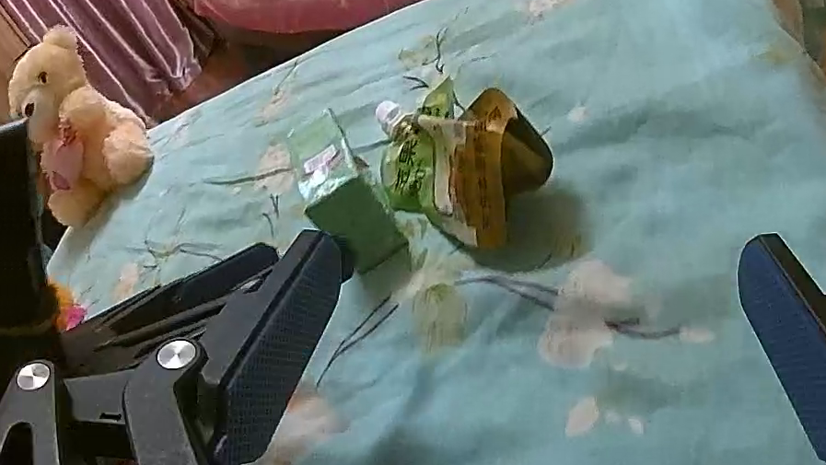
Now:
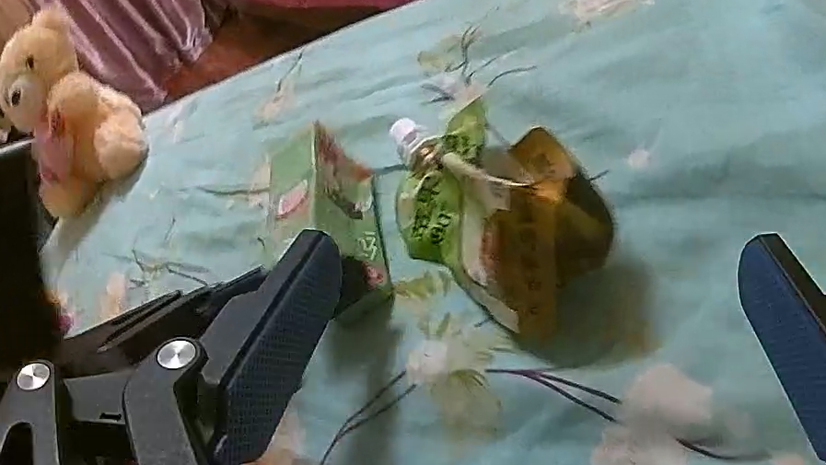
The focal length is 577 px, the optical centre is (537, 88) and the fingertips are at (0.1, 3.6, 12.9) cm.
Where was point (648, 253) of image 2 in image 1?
[583, 185]
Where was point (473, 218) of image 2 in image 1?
[442, 164]
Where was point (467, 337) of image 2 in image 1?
[440, 263]
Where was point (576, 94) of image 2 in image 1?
[528, 71]
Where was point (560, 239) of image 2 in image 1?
[506, 165]
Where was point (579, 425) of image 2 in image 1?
[528, 318]
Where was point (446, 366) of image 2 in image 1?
[423, 285]
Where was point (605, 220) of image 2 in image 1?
[545, 155]
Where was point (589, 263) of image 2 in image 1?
[531, 186]
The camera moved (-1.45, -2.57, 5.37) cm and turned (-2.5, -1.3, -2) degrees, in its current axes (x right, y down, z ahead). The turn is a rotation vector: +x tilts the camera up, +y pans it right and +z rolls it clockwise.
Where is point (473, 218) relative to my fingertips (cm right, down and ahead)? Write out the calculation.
In image 1: (442, 164)
Lens distortion: small
Without the rotation = (442, 164) rotated by (2.5, 1.3, 2) degrees = (454, 135)
Shift in y = 135 - 218 = -83 px
Pixels from centre = 135 - 88 = 47 px
Depth = (focal length * move down - pixels from centre * move ahead) / shift = (577 * (-2.57) - 47 * 5.37) / (-83) = (-1482.89 - 252.39) / (-83) = -1735.28 / (-83) = 20.9 cm
Right of the camera = (x - centre x) * depth / focal length = (473 - 537) * 20.9 / 577 = -2.3 cm
Down from the camera = (y - centre y) * depth / focal length = (218 - 88) * 20.9 / 577 = 4.7 cm
From the fingertips = (right, down, depth) - fingertips = (-2.3, 4.7, 20.9) - (0.1, 3.6, 12.9) = (-2.4, 1.1, 8.0) cm
Would the fingertips close on that exact spot? no
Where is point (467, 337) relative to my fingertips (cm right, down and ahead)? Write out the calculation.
In image 1: (440, 263)
Lens distortion: too large to triangulate
Depth by eye: about 19.5 cm
Right of the camera: about -2.6 cm
Down from the camera: about 9.1 cm
From the fingertips = (right, down, depth) - fingertips = (-2.6, 9.1, 19.5) - (0.1, 3.6, 12.9) = (-2.7, 5.5, 6.6) cm
Would the fingertips close on that exact spot? no
